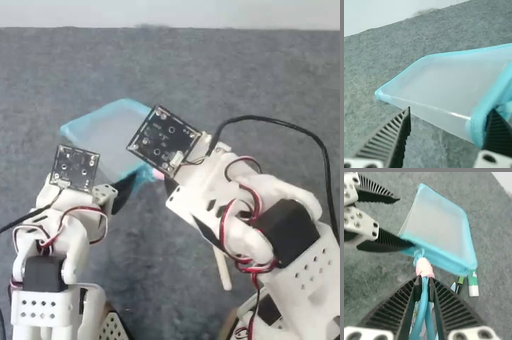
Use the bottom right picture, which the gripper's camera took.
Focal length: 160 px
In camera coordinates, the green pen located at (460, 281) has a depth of 32.7 centimeters.
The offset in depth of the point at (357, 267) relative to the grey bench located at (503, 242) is -9.8 centimeters.
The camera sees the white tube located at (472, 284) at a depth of 32.1 centimeters.
